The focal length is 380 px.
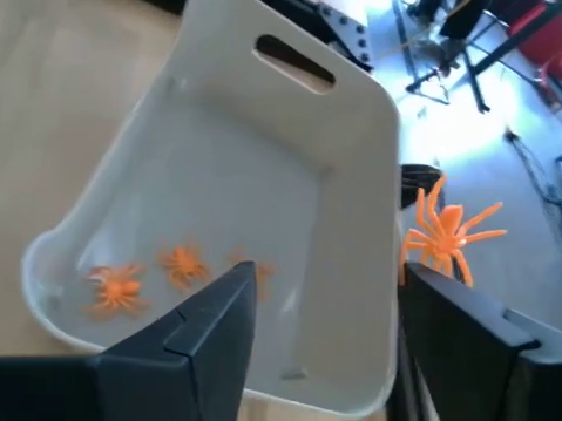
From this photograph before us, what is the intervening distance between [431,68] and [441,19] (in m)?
0.377

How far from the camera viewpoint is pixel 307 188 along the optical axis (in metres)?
0.277

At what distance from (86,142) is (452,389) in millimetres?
216

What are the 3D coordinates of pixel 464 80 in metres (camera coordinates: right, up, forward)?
(1.323, 0.941, 2.685)

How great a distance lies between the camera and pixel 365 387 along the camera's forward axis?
16.1 centimetres

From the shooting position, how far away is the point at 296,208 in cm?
26.8

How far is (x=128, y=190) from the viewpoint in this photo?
0.707ft

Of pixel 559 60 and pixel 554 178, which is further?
pixel 559 60

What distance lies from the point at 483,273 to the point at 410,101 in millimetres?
1039

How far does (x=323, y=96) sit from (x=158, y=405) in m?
0.230

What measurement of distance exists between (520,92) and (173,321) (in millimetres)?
3830

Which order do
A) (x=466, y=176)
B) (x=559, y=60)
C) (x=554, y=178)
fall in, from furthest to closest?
(x=559, y=60)
(x=554, y=178)
(x=466, y=176)

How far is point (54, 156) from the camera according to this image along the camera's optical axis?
0.206 meters

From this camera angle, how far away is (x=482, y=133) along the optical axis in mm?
2480

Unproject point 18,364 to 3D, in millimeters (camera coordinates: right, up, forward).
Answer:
(-24, -14, 35)

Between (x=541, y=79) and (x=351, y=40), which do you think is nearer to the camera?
(x=351, y=40)

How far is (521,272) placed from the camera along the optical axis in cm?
202.7

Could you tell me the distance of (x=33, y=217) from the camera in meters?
0.189

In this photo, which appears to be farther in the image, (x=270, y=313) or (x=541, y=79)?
(x=541, y=79)

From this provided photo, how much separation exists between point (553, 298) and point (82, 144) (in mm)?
2556

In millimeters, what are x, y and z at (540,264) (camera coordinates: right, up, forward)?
(1525, -317, 2161)

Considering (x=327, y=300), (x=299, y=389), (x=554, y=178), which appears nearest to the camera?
(x=299, y=389)

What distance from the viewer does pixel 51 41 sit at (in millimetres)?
233
